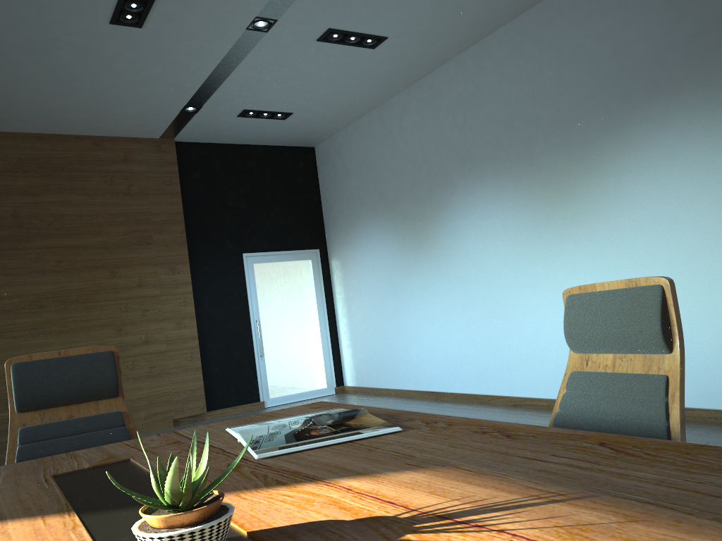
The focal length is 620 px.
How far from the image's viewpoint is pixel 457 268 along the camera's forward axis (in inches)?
272

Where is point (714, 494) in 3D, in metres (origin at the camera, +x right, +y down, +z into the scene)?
(0.50, 0.28, 0.89)

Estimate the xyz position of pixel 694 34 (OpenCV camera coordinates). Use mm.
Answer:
(2403, -1905, 4495)

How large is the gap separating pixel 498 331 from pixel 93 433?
478 cm

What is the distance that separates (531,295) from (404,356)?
2.32 metres

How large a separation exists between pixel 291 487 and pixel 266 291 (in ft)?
25.3

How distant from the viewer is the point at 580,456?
1.18 m

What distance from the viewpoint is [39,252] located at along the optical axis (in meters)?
7.26

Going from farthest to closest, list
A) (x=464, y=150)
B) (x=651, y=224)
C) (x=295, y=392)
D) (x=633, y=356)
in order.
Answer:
(x=295, y=392), (x=464, y=150), (x=651, y=224), (x=633, y=356)

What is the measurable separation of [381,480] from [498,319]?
544 centimetres

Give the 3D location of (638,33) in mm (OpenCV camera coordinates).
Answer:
(2157, -2069, 4857)

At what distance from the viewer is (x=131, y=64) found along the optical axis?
19.2 ft

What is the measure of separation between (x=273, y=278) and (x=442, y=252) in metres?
2.83

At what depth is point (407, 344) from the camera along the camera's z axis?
786 cm

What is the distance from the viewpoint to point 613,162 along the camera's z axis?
5.15 m

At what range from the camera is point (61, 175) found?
7454 mm

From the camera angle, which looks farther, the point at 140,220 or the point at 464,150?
the point at 140,220

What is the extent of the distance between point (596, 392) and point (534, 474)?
0.81m

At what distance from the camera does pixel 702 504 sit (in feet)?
2.83

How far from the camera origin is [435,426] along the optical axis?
1.65 metres

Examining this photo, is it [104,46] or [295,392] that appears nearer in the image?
[104,46]

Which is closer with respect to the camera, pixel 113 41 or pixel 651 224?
pixel 651 224

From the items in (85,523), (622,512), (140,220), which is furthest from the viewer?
(140,220)
